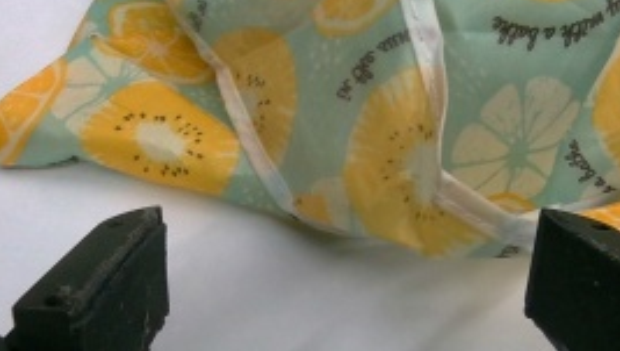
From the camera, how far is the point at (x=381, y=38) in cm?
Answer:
The camera is 11.9 centimetres from the point at (x=381, y=38).
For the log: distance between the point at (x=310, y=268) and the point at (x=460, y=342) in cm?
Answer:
Roughly 4.8 centimetres.
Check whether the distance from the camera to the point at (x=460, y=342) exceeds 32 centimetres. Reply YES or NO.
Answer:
NO
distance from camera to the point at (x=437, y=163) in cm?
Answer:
I'd estimate 10.3 centimetres.
